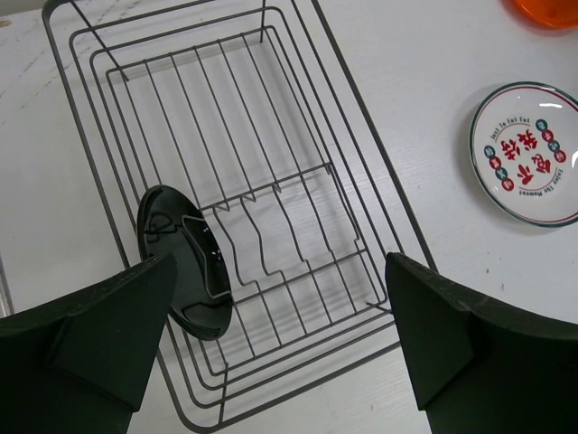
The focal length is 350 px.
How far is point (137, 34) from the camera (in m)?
0.435
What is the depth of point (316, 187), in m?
0.433
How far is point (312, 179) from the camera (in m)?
0.434
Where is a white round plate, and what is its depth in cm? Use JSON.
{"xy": [525, 126], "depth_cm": 48.2}
